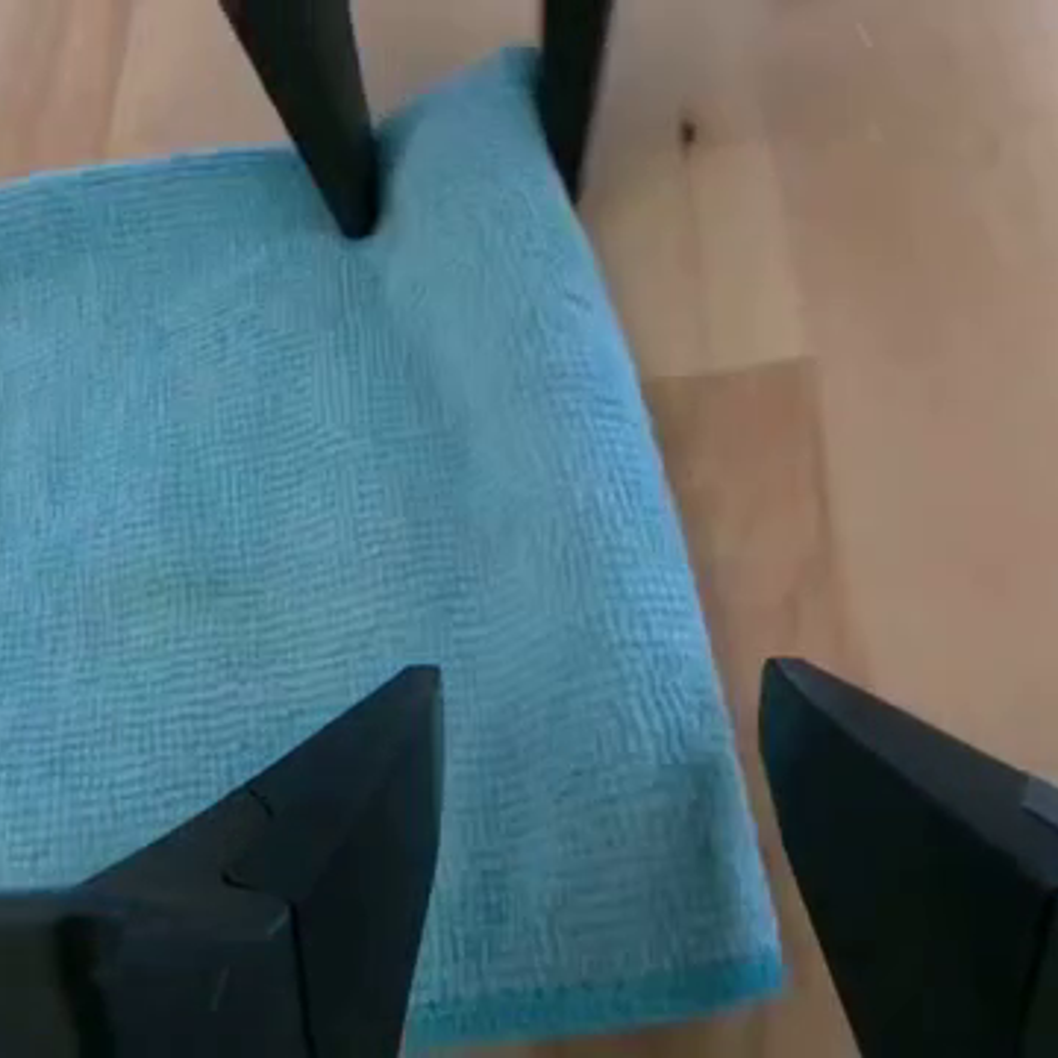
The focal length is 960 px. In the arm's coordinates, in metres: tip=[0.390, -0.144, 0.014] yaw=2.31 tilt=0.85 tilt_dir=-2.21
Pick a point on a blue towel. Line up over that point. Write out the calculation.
Blue towel: at (83, 459)
Going straight down, the gripper lands at: (601, 716)
Gap right in the picture ≈ -0.083 m
Gap up in the picture ≈ 0.050 m
Picture right, in the arm's axes = (cos(yaw), sin(yaw)) = (cos(2.31), sin(2.31)) = (-0.674, 0.739)
Picture up, in the arm's axes = (-sin(yaw), cos(yaw)) = (-0.739, -0.674)
Move = gap right × picture right + gap up × picture up = -0.083 × (-0.674, 0.739) + 0.050 × (-0.739, -0.674) = (0.019, -0.095) m
New position = tip + move = (0.390, -0.144) + (0.019, -0.095) = (0.409, -0.239) m
Distance to move = √(0.019² + (-0.095)²) = 0.097 m
Already lined up (within 0.02 m)? 0.097 ≥ 0.02, so no
